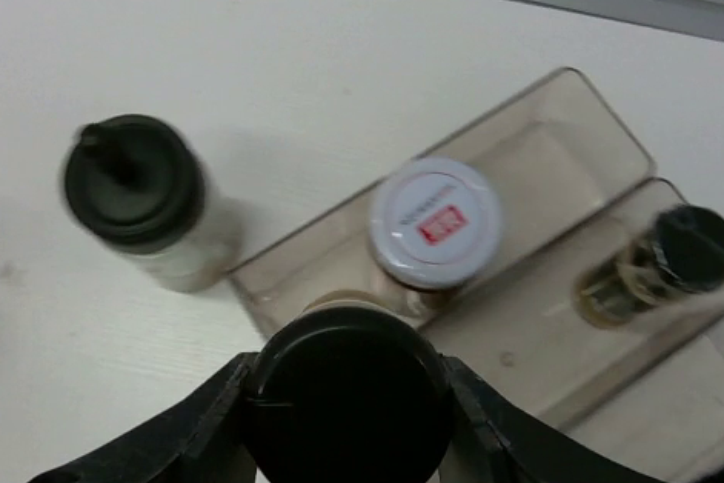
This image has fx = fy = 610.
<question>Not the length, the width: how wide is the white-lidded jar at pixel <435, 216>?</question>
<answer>63 millimetres.</answer>
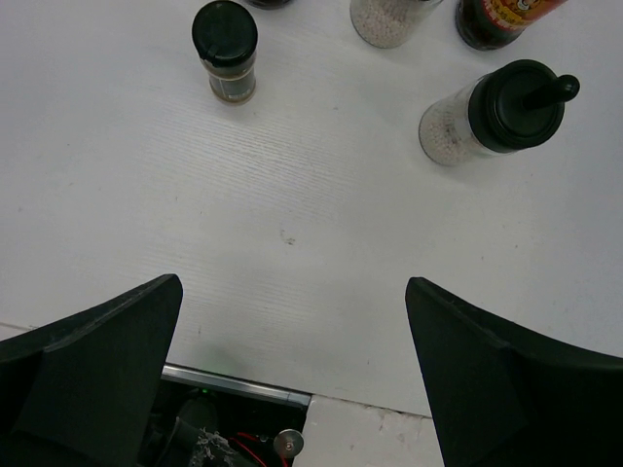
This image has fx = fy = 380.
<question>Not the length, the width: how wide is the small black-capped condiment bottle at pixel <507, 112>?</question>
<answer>58 millimetres.</answer>
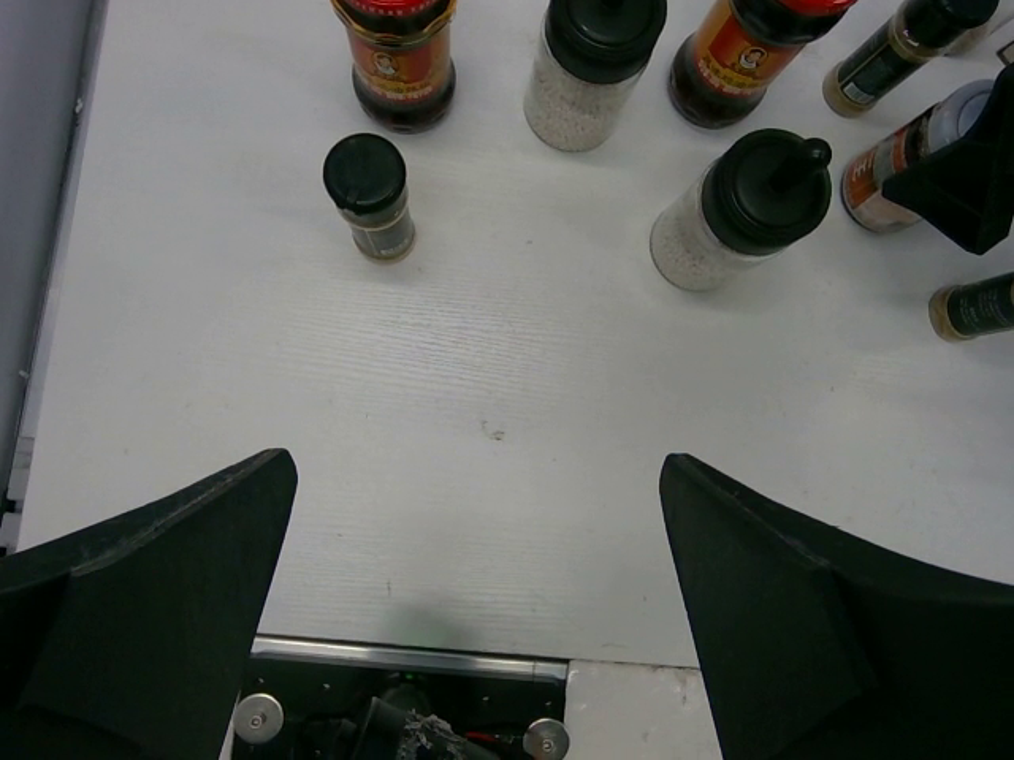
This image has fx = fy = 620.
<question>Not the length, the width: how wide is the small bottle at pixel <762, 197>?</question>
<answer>56 millimetres.</answer>
